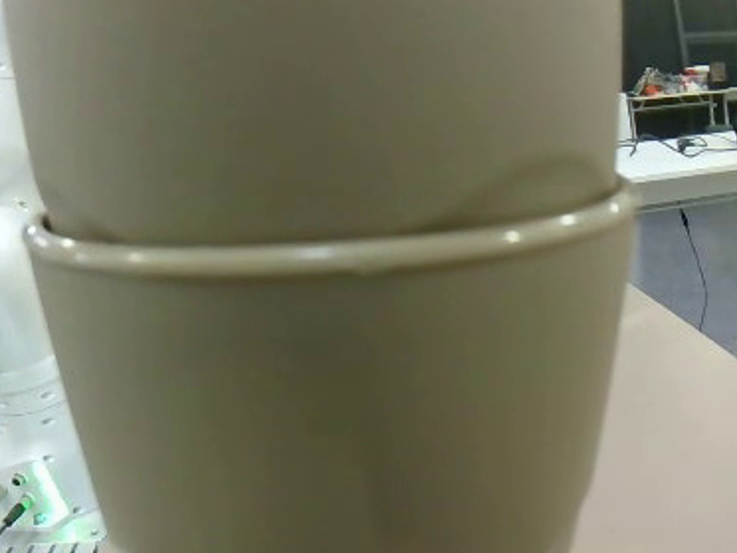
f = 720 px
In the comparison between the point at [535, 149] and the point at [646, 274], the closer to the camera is the point at [535, 149].
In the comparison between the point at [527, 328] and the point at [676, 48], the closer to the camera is the point at [527, 328].
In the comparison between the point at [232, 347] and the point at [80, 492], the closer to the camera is the point at [232, 347].
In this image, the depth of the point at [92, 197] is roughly 6 centimetres.
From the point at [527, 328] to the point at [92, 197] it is 4 centimetres.
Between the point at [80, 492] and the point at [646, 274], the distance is 344 centimetres.
